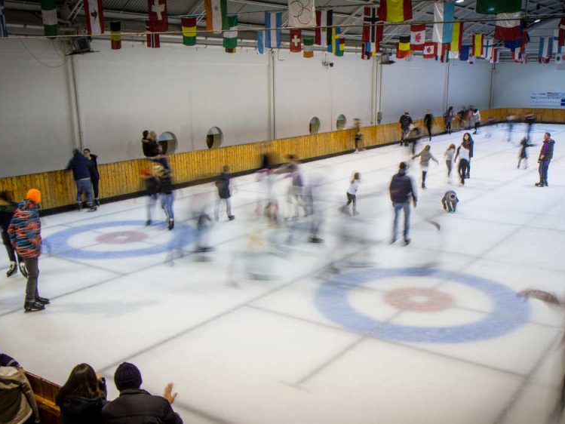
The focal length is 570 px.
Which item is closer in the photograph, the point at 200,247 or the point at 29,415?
the point at 29,415

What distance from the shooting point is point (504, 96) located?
43933 mm

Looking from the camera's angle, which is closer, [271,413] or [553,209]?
[271,413]

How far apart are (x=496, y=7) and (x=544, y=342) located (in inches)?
245

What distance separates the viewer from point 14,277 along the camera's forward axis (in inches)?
428

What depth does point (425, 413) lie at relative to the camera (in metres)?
6.11

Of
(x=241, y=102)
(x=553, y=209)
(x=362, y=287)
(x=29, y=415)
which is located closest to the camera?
(x=29, y=415)

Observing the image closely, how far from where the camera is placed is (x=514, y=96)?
43425mm

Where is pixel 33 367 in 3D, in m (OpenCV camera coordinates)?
(-3.12, 1.96, 7.39)

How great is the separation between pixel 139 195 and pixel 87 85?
141 inches

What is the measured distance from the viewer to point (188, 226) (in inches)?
554

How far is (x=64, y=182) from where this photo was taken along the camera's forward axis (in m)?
16.0

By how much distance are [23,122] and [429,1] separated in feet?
55.5

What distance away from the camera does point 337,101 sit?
2790 centimetres

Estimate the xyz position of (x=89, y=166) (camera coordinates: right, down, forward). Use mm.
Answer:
(-5211, -1236, 15807)

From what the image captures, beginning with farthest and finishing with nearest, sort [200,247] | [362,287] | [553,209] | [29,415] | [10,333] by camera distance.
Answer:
[553,209]
[200,247]
[362,287]
[10,333]
[29,415]

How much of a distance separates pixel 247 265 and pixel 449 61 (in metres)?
30.8

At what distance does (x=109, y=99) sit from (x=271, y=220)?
322 inches

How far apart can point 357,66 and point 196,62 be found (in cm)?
1080

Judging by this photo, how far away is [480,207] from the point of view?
15567mm

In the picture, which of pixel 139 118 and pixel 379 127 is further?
pixel 379 127

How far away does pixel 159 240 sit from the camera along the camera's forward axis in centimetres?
1301

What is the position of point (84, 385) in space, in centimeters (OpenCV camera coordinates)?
(-143, 125, 423)
